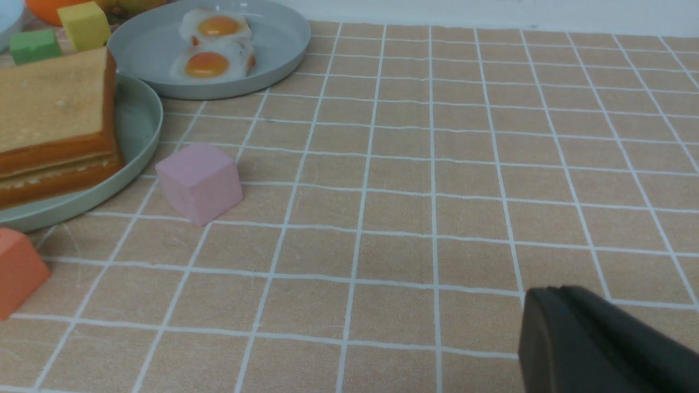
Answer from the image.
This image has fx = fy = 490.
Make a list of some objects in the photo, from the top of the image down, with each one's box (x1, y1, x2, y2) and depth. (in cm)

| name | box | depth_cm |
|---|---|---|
| gray plate | [108, 0, 311, 100] | 47.9 |
| yellow cube | [57, 1, 111, 52] | 46.8 |
| fried egg | [179, 8, 252, 46] | 50.5 |
| green cube | [10, 29, 62, 66] | 41.9 |
| fried egg | [170, 37, 256, 82] | 44.7 |
| toast sandwich | [0, 47, 125, 210] | 30.9 |
| gray plate | [0, 74, 163, 233] | 39.9 |
| purple cube | [156, 143, 243, 226] | 29.8 |
| orange cube | [0, 228, 51, 320] | 26.8 |

